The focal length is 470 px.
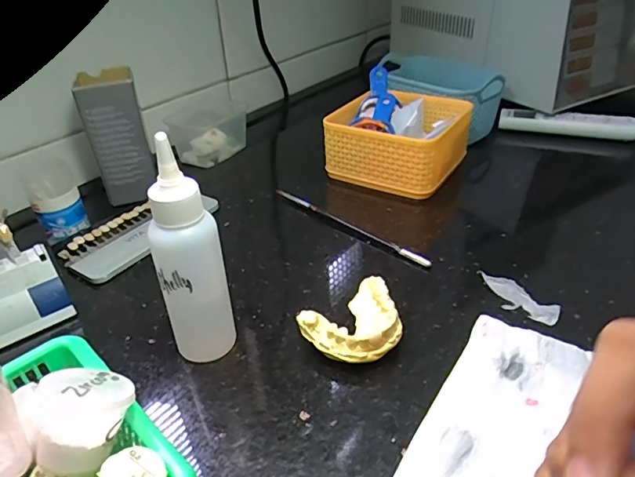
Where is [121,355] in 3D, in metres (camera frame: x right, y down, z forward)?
(-0.134, 0.079, 0.318)

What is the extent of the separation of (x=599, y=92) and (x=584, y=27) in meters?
0.13

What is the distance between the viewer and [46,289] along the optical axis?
0.35 meters

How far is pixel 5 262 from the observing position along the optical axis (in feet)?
1.12

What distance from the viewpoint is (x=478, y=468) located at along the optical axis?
0.787 ft

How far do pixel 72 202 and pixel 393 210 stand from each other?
30.9 cm

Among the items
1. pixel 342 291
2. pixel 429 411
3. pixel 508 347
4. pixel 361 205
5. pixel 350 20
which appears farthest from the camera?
pixel 350 20

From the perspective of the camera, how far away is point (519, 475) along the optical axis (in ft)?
0.77

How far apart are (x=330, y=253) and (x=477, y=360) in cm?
15.4

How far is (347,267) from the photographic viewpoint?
1.253ft

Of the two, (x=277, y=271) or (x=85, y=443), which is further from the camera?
(x=277, y=271)

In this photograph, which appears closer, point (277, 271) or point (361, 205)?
point (277, 271)

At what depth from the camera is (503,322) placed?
0.32 meters

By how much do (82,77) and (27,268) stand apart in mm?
242

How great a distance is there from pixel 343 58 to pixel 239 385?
929 mm

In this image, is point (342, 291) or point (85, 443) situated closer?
point (85, 443)

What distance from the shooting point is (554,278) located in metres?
0.37

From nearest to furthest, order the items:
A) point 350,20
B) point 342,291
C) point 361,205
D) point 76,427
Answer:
point 76,427
point 342,291
point 361,205
point 350,20

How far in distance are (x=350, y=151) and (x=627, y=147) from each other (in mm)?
406

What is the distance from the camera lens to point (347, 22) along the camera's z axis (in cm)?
100.1

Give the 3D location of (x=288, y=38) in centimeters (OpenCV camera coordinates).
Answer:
(-7.4, -51.8, 121.0)

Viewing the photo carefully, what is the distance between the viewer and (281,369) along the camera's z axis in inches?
12.01

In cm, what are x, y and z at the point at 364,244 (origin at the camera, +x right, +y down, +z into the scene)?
(4.2, 0.5, 41.6)
